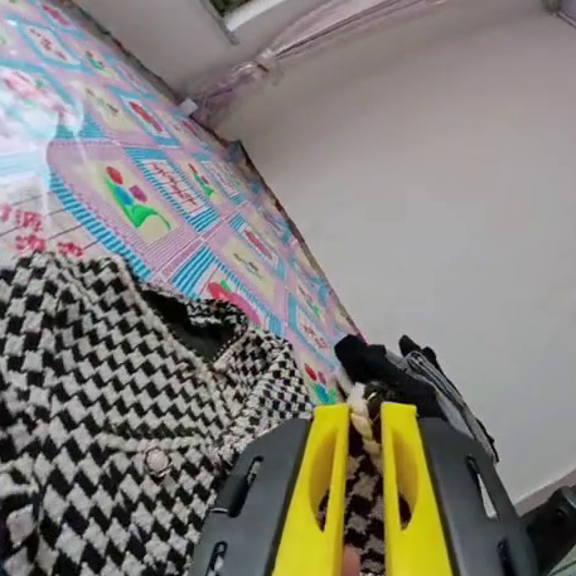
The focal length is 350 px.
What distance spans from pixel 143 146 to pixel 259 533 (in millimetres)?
863

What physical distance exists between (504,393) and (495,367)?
10.7 centimetres

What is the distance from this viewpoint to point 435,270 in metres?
1.348

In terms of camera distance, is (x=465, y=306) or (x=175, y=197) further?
(x=465, y=306)

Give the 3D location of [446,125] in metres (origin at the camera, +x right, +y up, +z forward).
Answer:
(0.643, 0.775, 1.468)

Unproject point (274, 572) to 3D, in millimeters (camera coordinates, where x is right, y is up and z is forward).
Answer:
(-6, -57, 57)

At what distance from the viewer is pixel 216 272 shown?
68.4 cm

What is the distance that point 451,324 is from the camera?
1.265 m

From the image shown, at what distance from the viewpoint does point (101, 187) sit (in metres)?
0.509

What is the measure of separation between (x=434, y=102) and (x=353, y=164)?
1.585 feet

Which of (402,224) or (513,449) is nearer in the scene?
(513,449)

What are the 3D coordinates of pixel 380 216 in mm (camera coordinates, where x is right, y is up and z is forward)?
(371, 315, 1498)

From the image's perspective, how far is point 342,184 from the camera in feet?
5.237

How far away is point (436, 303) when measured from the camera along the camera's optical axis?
1313mm

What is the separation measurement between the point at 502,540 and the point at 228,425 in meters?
0.306

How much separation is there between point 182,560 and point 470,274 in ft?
4.497

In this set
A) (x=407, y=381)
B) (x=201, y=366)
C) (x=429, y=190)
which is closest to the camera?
(x=201, y=366)

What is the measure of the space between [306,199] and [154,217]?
44.11 inches

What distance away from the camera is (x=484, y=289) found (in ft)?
4.086

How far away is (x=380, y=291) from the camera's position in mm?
1423

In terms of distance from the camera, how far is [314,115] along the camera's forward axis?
1721mm

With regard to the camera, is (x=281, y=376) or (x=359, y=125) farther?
(x=359, y=125)

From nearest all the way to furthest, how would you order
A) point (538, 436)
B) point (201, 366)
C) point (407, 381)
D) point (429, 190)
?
point (201, 366) → point (407, 381) → point (538, 436) → point (429, 190)
